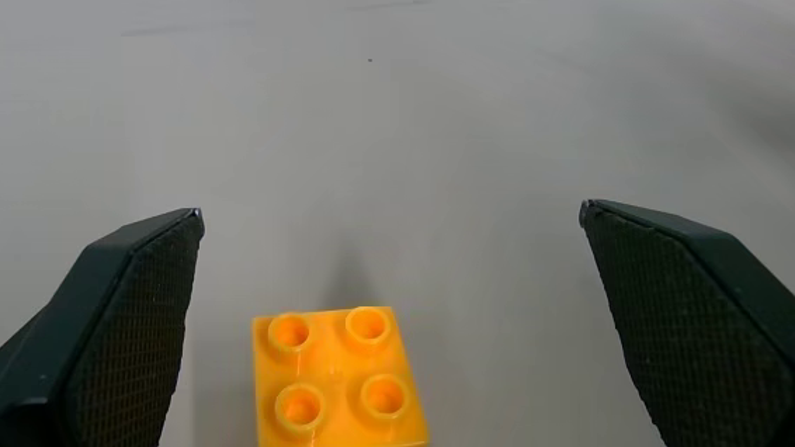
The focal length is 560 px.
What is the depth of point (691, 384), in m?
0.070
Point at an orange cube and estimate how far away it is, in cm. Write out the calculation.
Pixel: (334, 415)
Endpoints: (256, 422), (423, 415)
Size in pixels = √((423 - 256)² + (422 - 415)²) = 167 px
Physical size ≈ 3.5 cm
Depth = focal length × physical size / size in pixels = 560 × 3.5 / 167 = 11.7 cm
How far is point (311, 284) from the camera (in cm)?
17.9
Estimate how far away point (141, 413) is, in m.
0.071
